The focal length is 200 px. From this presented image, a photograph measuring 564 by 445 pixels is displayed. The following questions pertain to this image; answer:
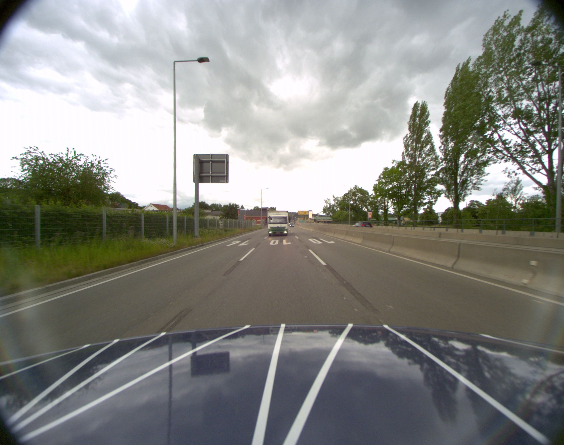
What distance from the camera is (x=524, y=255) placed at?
4.32 metres

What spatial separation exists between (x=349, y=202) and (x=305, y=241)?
156 feet

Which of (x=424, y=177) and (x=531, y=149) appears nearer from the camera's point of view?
(x=531, y=149)

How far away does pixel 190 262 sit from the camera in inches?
342

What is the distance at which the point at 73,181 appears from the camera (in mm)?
24580

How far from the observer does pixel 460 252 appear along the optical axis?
587 cm

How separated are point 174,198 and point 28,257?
256 inches

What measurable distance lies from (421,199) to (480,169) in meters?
11.3

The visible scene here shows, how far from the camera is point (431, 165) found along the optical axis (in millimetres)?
30353

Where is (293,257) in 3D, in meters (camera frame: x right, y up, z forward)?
(0.54, -1.62, 9.14)

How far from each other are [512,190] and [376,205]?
79.8ft

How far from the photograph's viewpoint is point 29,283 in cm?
497

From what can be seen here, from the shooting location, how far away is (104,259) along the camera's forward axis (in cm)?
708

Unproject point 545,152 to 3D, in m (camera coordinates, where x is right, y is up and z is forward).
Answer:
(21.80, 5.76, 16.36)

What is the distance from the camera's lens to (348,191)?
59.2 meters

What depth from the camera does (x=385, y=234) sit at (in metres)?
10.6

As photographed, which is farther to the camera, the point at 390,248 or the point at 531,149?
the point at 531,149

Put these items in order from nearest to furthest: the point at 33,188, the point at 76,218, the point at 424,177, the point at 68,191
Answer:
the point at 76,218 < the point at 33,188 < the point at 68,191 < the point at 424,177

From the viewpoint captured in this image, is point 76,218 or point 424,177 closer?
point 76,218

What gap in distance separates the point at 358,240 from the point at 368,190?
50.7m

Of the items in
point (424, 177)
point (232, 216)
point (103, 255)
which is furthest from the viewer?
point (232, 216)

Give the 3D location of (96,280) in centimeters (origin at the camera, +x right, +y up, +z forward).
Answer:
(-561, -175, 606)

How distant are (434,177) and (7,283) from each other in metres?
38.0
